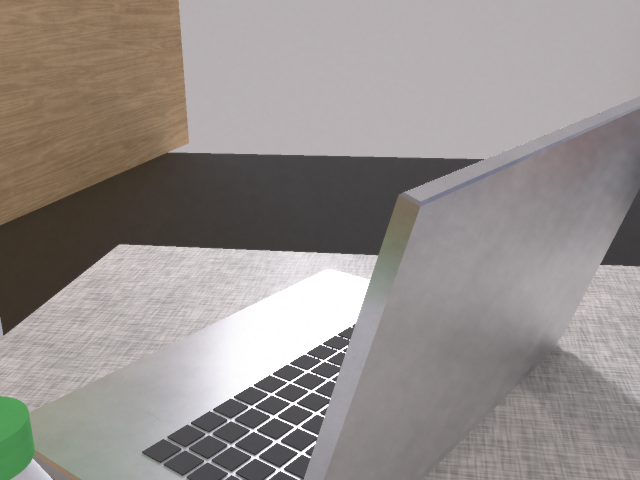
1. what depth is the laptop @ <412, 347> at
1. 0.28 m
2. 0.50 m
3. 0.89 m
1. 0.28 m
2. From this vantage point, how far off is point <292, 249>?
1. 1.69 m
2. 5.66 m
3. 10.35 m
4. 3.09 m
4. 3.09 m
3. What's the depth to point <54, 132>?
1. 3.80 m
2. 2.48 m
1. 3.80 m
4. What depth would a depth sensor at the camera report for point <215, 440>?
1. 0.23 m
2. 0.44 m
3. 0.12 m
2. 0.44 m
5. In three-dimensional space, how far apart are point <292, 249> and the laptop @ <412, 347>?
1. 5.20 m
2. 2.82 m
2. 2.82 m
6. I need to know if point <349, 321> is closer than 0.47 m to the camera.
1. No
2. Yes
1. No
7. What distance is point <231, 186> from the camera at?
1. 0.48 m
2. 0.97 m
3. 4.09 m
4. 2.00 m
3. 4.09 m
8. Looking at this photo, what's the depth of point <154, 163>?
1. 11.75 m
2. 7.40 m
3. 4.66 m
3. 4.66 m
